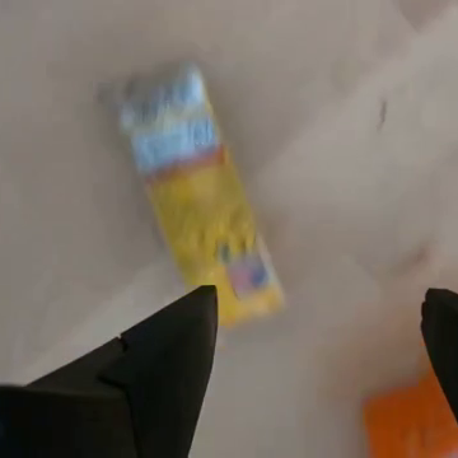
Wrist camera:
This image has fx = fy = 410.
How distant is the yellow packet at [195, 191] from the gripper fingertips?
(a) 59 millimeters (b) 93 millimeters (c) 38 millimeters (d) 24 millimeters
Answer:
a
